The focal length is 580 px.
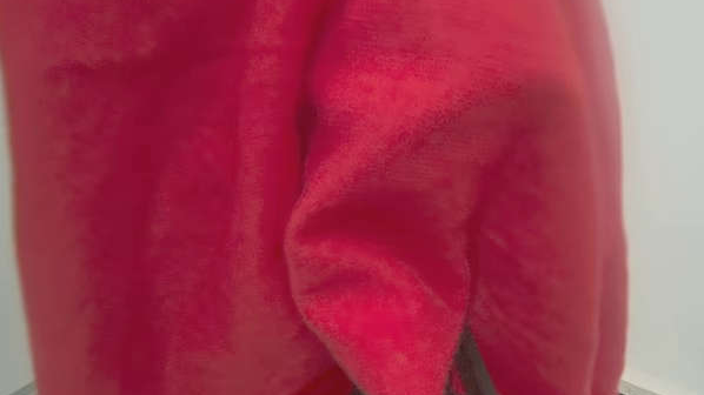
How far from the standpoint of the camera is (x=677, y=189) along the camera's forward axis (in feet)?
1.956

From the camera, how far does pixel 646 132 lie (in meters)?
0.600

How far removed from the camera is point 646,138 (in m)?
0.602

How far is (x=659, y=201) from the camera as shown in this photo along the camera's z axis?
0.614 metres

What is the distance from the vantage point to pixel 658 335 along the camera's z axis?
666mm

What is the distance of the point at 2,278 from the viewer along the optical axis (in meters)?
0.705

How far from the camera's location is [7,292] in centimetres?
71.1
